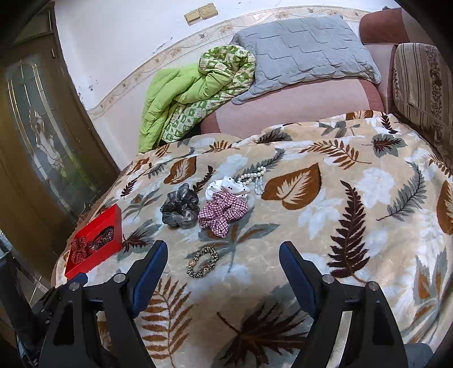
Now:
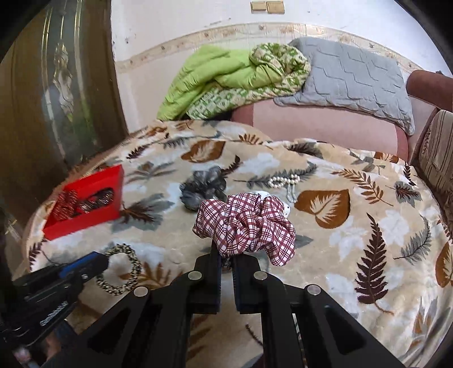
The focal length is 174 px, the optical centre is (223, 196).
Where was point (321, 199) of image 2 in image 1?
[289, 182]
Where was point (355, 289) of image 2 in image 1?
[328, 264]
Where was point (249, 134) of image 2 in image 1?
[218, 141]
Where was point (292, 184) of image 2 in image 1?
[259, 176]
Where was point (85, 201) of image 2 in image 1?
[93, 242]
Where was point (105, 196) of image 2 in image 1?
[107, 234]
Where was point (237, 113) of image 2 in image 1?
[204, 125]
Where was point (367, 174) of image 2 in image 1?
[339, 140]
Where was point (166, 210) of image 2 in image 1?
[156, 232]
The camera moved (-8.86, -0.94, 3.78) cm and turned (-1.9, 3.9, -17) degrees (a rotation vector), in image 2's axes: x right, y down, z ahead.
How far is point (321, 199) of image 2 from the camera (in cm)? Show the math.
Match in image 1: (289, 182)
Lens distortion: too large to triangulate
Estimated depth ≈ 34.1 cm
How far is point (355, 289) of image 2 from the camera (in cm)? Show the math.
Match in image 1: (328, 264)
Lens distortion: too large to triangulate
Estimated depth ≈ 16.4 cm
